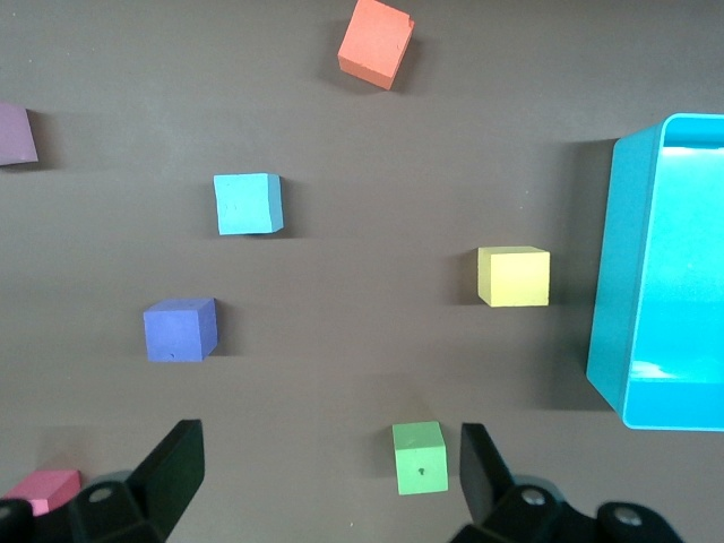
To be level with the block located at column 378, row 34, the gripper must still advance 30.0 centimeters.
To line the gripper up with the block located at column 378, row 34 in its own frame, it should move 2.7 centimeters to the right and 26.4 centimeters up.
